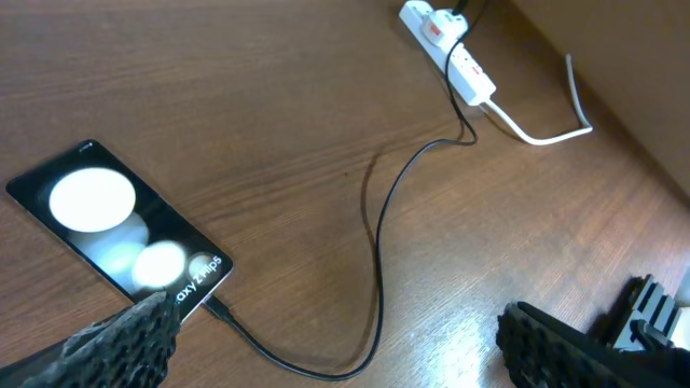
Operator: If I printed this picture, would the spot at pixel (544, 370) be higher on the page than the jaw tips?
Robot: no
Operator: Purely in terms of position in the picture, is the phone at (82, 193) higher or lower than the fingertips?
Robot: higher
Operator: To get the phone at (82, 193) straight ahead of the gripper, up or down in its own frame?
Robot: down
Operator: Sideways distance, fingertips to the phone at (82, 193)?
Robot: left: 0.206 m
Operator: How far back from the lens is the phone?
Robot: 0.272 m
